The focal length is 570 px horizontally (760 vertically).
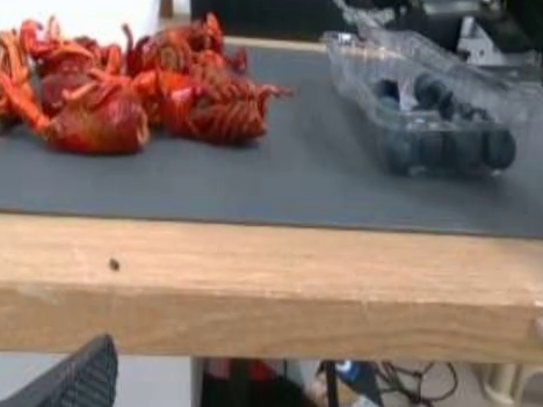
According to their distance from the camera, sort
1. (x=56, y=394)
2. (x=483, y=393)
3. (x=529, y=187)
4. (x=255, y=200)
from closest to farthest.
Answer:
(x=56, y=394), (x=255, y=200), (x=529, y=187), (x=483, y=393)

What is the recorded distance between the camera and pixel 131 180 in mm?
282

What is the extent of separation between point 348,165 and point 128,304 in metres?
0.159

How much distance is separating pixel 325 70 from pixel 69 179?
1.036 feet

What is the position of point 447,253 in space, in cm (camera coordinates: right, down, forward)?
(7.6, 1.6, 24.1)

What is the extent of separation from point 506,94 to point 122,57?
24.8 cm

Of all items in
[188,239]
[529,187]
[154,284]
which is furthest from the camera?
[529,187]

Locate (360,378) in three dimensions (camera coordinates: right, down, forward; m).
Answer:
(0.216, 0.319, 1.342)

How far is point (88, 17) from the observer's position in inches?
17.69

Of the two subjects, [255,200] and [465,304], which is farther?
[255,200]

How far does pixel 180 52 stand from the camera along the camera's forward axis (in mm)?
415

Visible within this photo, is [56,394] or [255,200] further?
[255,200]

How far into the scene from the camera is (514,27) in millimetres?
301

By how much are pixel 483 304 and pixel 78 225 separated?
166 millimetres

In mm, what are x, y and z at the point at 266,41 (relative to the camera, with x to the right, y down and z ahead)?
(-5, -141, 682)

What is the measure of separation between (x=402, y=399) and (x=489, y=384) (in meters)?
0.263

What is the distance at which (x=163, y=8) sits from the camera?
2.573 ft

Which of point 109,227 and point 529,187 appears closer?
point 109,227

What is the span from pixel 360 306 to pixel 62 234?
0.403ft

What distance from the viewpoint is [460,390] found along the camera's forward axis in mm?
1504

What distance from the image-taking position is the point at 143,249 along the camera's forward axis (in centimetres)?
22.7

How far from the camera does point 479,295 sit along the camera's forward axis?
0.213 m

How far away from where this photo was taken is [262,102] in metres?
0.337
